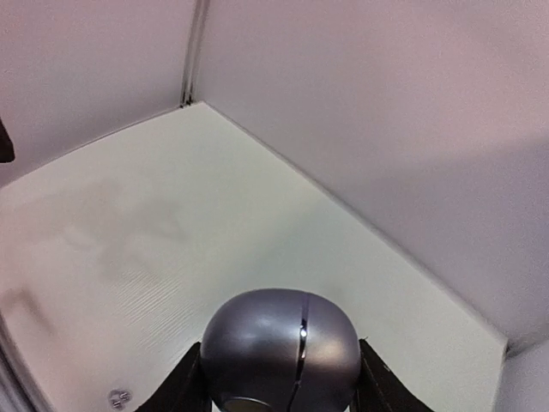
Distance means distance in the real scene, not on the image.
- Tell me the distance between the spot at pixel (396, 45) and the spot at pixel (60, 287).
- 71.0 cm
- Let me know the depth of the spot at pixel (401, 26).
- 42.2 cm
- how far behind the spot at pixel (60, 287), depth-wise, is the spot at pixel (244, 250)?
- 16.7 cm
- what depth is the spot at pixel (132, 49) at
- 58.8 cm
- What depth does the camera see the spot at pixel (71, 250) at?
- 41.7 cm
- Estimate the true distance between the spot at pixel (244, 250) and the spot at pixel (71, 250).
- 31.9 cm
